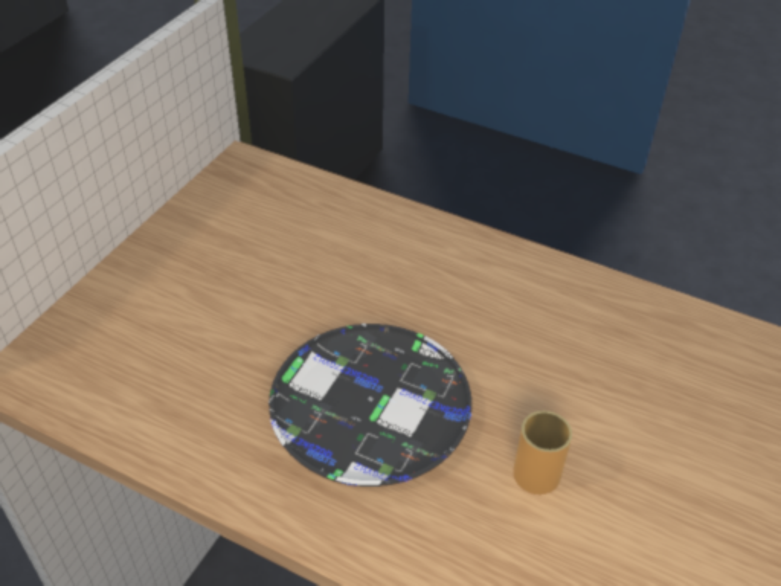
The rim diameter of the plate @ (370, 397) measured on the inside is 219 millimeters.
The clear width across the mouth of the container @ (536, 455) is 46 millimeters.
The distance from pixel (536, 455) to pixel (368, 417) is 203 millimeters.
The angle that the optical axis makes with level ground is 45 deg.
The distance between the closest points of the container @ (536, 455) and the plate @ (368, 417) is 60 millimeters.
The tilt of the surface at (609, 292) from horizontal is 0 deg.
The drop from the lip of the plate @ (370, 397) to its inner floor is 15 millimeters.
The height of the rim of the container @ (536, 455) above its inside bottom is 69 millimeters.
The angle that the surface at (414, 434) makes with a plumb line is 90 deg.
